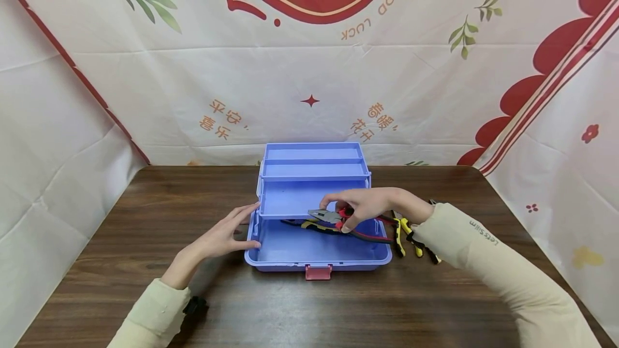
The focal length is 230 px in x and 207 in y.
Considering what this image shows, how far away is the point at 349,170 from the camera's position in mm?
525

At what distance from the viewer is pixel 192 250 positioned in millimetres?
373

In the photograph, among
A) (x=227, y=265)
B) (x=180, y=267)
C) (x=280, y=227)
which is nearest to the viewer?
(x=180, y=267)

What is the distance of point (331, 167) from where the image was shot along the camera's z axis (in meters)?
0.534

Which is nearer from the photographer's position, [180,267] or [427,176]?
[180,267]

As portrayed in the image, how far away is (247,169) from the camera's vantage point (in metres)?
0.702

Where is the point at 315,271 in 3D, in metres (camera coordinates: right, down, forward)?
(0.029, 0.209, 0.442)

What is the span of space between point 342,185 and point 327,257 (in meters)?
0.180

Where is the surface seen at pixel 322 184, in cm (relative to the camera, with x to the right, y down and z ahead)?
(5.0, 2.7, 53.1)

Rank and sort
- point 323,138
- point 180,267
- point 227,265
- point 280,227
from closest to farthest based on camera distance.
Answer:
1. point 180,267
2. point 227,265
3. point 280,227
4. point 323,138

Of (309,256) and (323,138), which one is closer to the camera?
(309,256)

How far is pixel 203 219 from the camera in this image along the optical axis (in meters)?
0.563

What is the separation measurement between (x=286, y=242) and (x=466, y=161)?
59.4 centimetres

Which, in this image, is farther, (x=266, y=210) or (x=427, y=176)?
(x=427, y=176)

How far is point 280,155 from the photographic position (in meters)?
0.555

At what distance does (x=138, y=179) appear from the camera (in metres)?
0.655

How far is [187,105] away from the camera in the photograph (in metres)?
0.526

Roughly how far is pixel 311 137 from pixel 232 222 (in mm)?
326

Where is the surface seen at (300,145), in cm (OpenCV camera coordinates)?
(-0.1, -8.0, 57.6)

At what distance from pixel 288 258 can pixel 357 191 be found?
0.758 feet

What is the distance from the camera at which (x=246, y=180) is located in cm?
67.2

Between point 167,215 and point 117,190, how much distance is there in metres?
0.177

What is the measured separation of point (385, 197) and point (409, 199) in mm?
33
